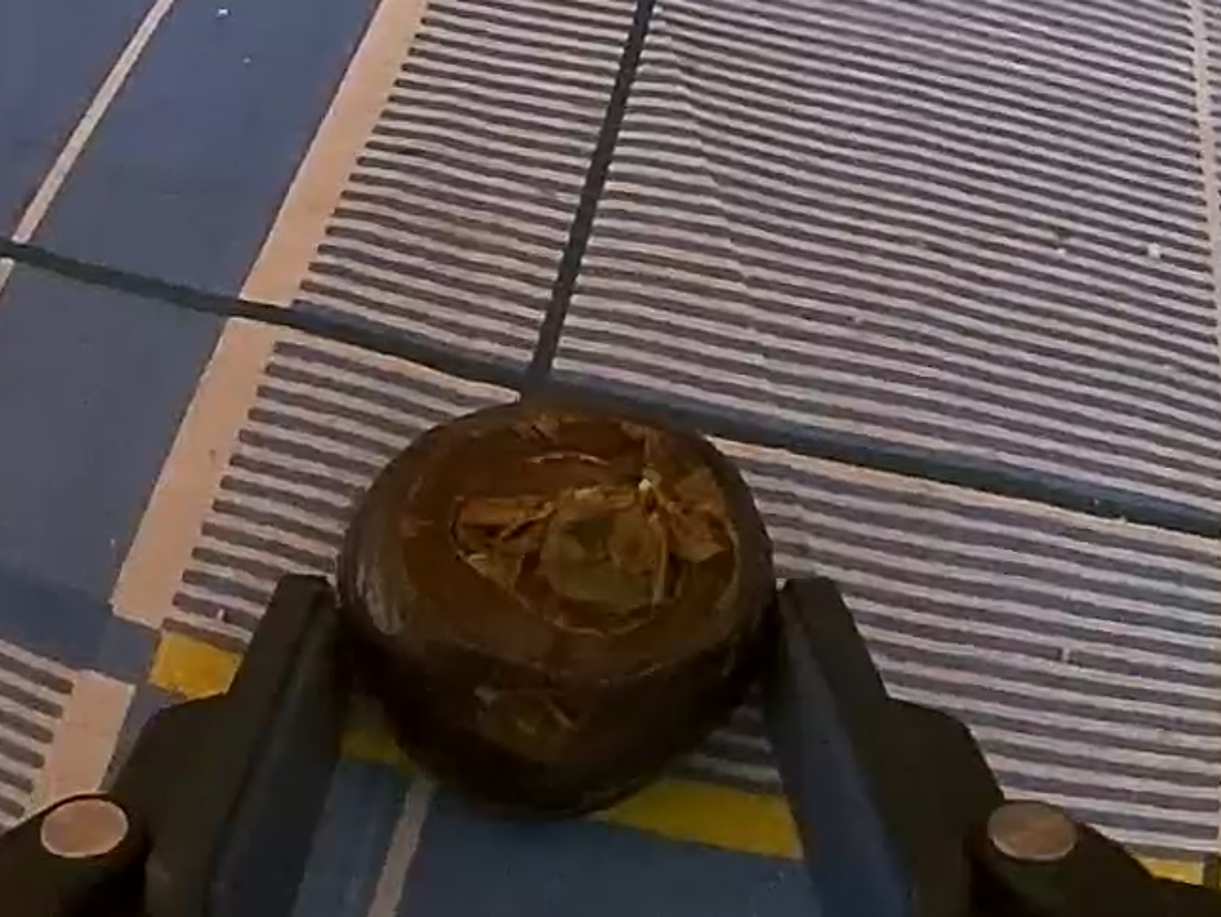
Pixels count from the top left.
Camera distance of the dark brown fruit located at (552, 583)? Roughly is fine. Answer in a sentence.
The dark brown fruit located at (552, 583) has a depth from the camera of 10 cm.
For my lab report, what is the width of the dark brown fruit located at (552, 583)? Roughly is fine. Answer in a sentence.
A grasp on the dark brown fruit located at (552, 583) requires a jaw opening of about 4 cm.
